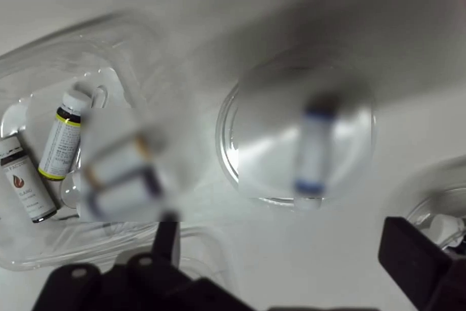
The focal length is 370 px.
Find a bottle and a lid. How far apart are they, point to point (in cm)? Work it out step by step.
Bottle: pixel (19, 170), depth ≈ 32.8 cm
Lid: pixel (5, 148), depth ≈ 32.5 cm
Difference across the image ≈ 2.1 cm
Depth difference = 32.8 - 32.5 = 0.3 cm
Straight-line distance = √(difference across the image² + depth difference²) = √(2.1² + 0.3²) = 2.1 cm
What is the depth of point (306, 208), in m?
0.296
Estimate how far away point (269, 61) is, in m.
0.286
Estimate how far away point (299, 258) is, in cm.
33.7
